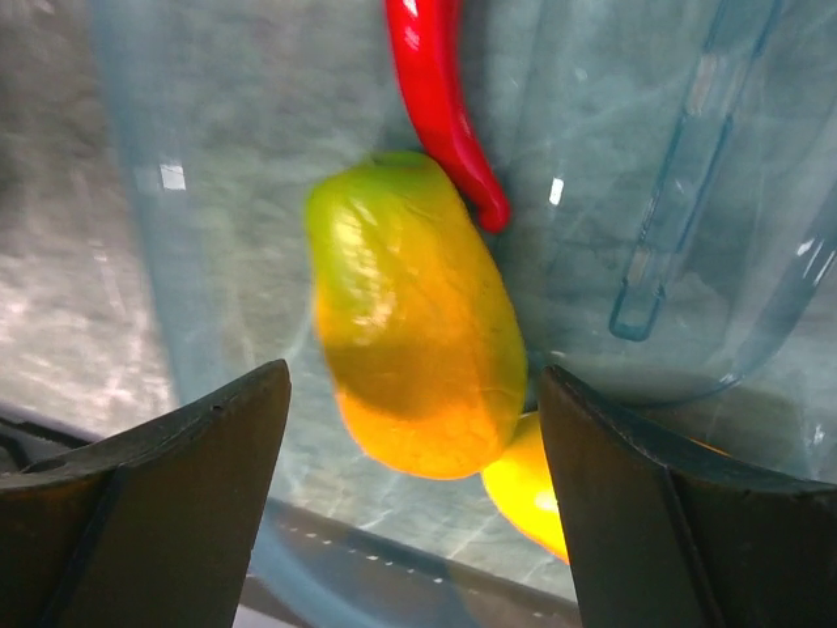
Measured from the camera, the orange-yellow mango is fourteen centimetres away.
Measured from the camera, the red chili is fourteen centimetres away.
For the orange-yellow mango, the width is six centimetres.
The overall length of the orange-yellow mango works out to ten centimetres.
